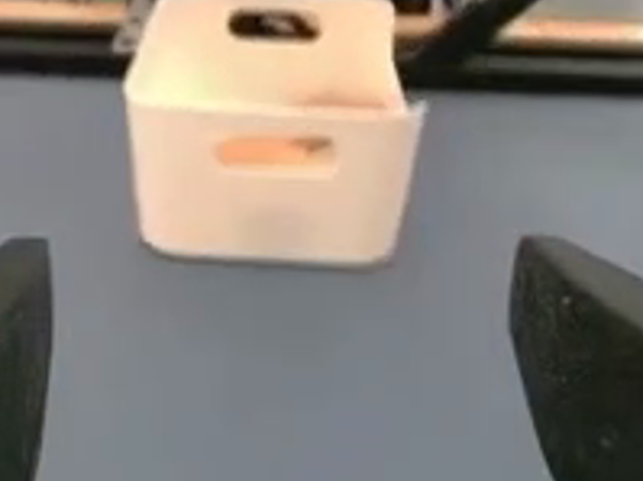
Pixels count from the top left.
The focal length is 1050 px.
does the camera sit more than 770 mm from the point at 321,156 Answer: no
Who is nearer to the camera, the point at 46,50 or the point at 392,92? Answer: the point at 392,92
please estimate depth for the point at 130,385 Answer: 410 mm
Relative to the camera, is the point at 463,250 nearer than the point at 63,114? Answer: yes
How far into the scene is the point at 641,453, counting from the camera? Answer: 88 mm
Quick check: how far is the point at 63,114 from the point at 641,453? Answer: 582 mm
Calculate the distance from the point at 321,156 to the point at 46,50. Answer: 300 mm
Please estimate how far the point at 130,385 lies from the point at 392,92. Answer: 230 mm
